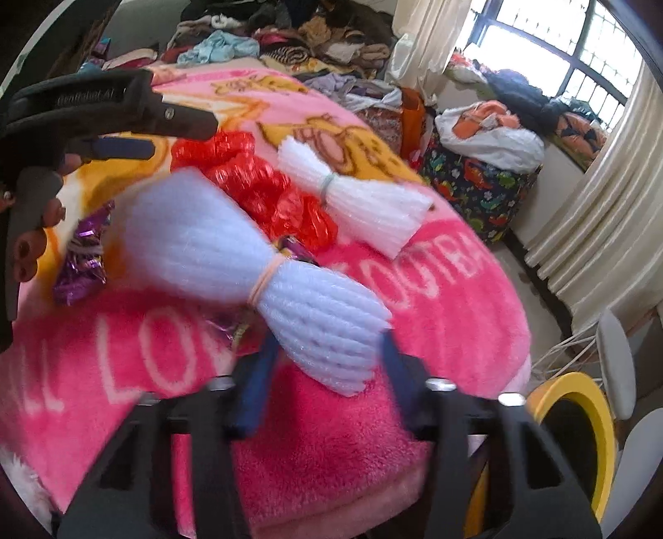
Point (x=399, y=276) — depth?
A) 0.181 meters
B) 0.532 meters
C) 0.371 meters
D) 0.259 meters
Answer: A
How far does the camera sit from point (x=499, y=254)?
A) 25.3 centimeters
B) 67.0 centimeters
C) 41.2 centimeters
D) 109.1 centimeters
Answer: D
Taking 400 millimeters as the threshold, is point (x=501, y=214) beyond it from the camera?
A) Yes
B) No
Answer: A
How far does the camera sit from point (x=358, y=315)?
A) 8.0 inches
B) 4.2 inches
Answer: B
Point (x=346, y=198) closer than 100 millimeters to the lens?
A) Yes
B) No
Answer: B
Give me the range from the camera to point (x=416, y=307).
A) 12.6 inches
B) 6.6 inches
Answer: B
